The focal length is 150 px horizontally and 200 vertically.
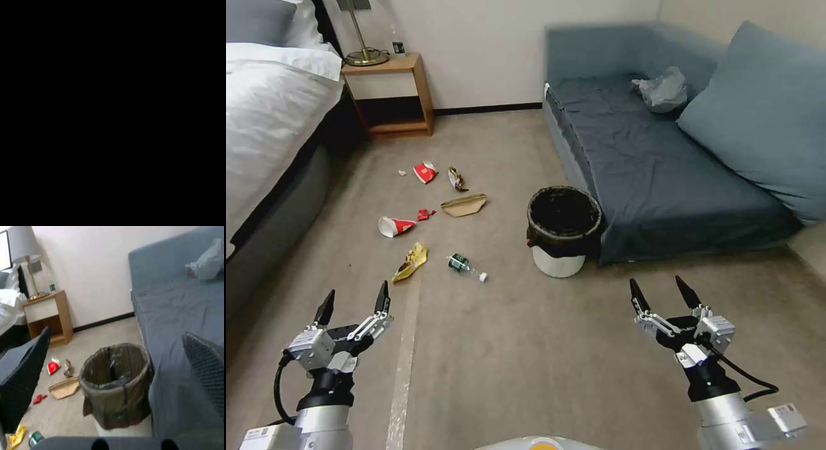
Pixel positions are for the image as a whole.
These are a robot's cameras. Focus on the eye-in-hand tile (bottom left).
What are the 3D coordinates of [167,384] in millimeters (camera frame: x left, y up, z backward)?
(-147, -93, -417)

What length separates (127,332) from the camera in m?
1.54

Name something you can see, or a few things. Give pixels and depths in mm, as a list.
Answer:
- small round white trash can (118, 389): 417 mm
- blue-grey sofa (194, 316): 589 mm
- tan carpet floor (101, 335): 1637 mm

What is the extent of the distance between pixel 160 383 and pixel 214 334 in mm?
193

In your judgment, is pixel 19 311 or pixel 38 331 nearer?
pixel 19 311

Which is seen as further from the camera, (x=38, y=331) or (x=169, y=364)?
(x=38, y=331)

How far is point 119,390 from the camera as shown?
1.369ft

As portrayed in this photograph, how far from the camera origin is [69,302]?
6.093 feet

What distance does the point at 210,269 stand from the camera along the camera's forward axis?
0.92m

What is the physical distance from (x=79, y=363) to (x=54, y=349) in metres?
0.52

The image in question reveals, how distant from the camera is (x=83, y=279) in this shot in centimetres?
178.2

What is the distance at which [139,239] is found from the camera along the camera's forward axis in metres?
1.67

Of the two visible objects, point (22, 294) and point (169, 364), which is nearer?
point (169, 364)

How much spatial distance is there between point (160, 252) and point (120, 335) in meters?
0.73

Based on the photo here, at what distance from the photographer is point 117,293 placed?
183.7 centimetres

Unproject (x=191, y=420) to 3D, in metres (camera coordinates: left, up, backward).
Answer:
(-0.216, -0.169, -0.428)

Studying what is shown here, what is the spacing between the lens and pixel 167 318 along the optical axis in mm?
629

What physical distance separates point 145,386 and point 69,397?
1.990 ft
